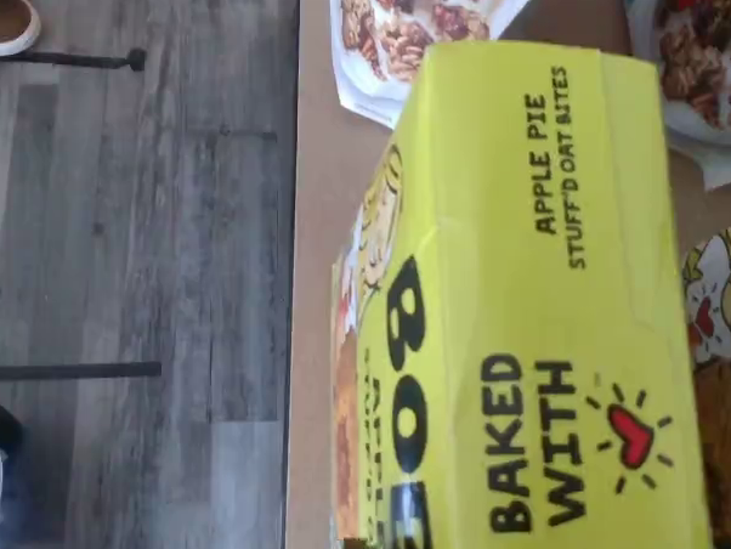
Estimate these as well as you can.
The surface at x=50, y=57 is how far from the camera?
The camera is 109.6 cm from the surface at x=50, y=57.
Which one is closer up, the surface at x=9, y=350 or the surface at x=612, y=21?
I'd say the surface at x=612, y=21.
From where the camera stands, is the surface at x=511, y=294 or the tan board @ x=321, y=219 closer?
The closer one is the surface at x=511, y=294.
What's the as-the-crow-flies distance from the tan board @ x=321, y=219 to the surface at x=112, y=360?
~76.0 cm
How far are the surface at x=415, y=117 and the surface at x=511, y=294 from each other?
Looks like 4.2 cm.
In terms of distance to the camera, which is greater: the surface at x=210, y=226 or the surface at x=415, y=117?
It would be the surface at x=210, y=226.
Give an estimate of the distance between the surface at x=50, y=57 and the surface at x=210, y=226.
Roughly 35.6 cm in a straight line.
